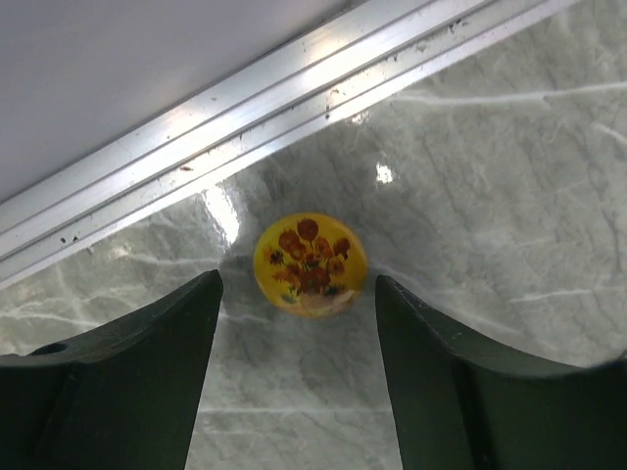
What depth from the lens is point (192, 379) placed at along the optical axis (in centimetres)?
11.7

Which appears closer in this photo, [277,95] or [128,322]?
[128,322]

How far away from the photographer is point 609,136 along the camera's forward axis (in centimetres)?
13.6

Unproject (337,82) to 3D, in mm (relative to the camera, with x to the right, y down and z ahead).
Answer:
(9, -57, 141)

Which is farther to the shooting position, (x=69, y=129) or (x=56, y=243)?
(x=56, y=243)

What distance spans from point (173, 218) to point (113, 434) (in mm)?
94

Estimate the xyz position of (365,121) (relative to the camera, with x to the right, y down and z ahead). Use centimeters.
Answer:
(2.0, -4.2, 14.1)

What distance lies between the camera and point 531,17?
131mm

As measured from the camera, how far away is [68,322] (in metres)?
0.17

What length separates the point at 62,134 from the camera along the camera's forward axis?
139 mm

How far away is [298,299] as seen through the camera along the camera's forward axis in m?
0.15

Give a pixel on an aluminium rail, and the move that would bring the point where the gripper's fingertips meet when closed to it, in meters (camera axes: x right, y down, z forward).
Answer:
[245,117], offset (-0.019, -0.063, -0.004)

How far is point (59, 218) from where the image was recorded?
0.16m

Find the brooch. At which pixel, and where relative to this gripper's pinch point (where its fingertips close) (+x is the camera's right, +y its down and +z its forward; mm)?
(310, 262), offset (5, -8, -5)

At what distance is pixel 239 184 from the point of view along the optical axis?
0.15m

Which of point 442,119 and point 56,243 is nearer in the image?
point 442,119

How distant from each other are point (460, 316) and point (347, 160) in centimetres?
7.7

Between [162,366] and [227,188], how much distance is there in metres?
0.07

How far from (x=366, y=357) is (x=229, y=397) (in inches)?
2.48
